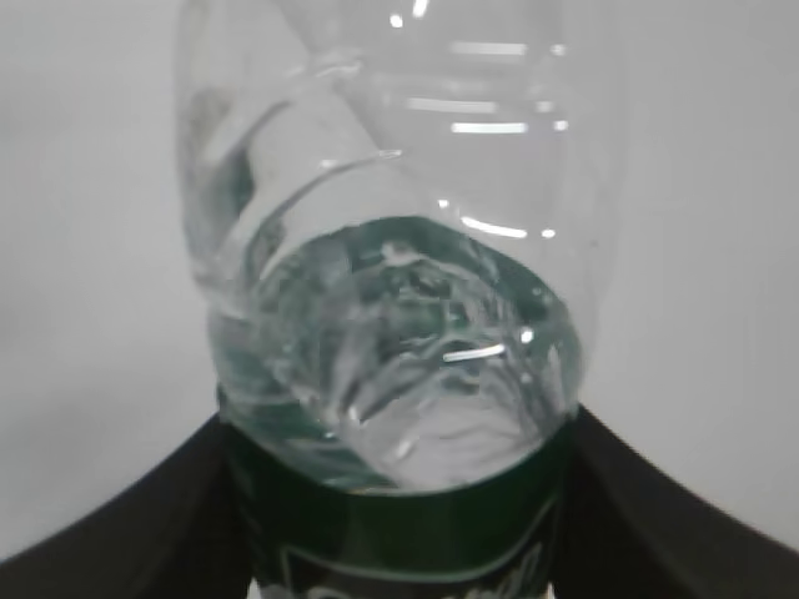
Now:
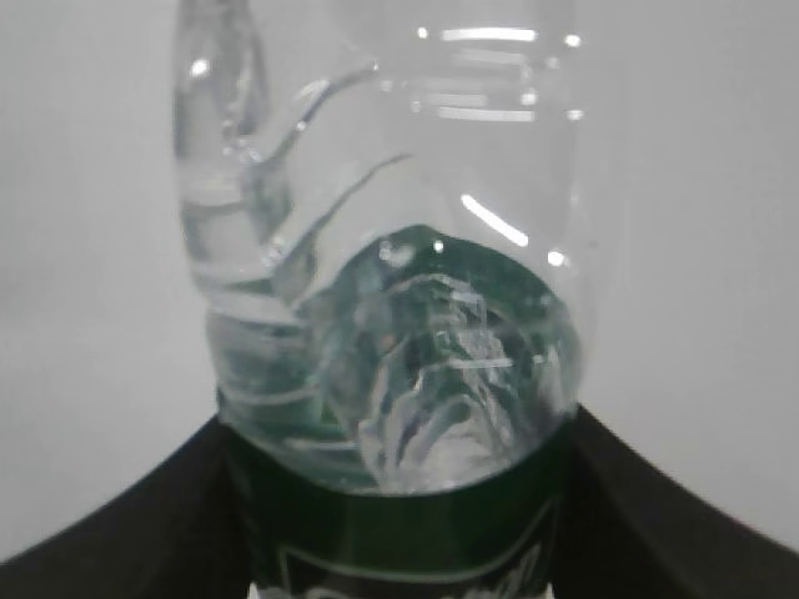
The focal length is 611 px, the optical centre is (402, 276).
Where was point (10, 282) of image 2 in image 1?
[150, 390]
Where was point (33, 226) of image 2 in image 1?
[151, 336]
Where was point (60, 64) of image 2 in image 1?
[123, 191]
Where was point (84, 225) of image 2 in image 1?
[193, 318]
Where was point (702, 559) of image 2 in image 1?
on the gripper
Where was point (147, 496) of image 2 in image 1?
on the gripper
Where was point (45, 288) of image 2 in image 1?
[181, 384]
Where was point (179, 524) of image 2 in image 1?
on the gripper
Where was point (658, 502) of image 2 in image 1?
on the gripper
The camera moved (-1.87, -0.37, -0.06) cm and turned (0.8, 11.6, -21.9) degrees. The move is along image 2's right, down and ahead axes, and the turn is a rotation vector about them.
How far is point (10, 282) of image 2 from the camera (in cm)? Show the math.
Same point in image 1: (150, 390)
Lens distortion: small
Corrected for the turn = (150, 390) rotated by (-0.8, -11.6, 21.9) degrees = (-39, 273)
Disparity in x = -39 - 10 = -49 px
Pixels from centre = -39 - 402 = -441 px
Depth = (focal length * move right - pixels from centre * move ahead) / disparity = (611 * (-1.87) - (-441) * (-0.06)) / (-49) = (-1142.57 - 26.46) / (-49) = -1169.03 / (-49) = 23.9 cm
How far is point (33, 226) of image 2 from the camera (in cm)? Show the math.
Same point in image 1: (151, 336)
Lens distortion: small
Corrected for the turn = (151, 336) rotated by (-0.8, -11.6, 21.9) degrees = (-13, 217)
Disparity in x = -13 - 33 = -46 px
Pixels from centre = -13 - 402 = -415 px
Depth = (focal length * move right - pixels from centre * move ahead) / disparity = (611 * (-1.87) - (-415) * (-0.06)) / (-46) = (-1142.57 - 24.9) / (-46) = -1167.47 / (-46) = 25.4 cm
